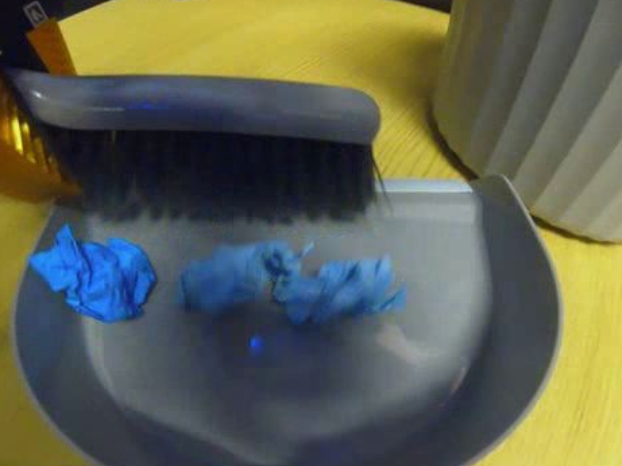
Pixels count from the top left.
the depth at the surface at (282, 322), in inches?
Approximately 6.1 in.
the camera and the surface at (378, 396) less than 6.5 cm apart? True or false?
False.
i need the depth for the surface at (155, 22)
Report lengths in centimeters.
Approximately 48.7 cm.
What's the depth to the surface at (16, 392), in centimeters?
Approximately 17.0 cm.
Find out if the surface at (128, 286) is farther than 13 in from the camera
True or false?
False.
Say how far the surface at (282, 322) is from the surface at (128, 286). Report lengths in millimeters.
Approximately 63 mm.
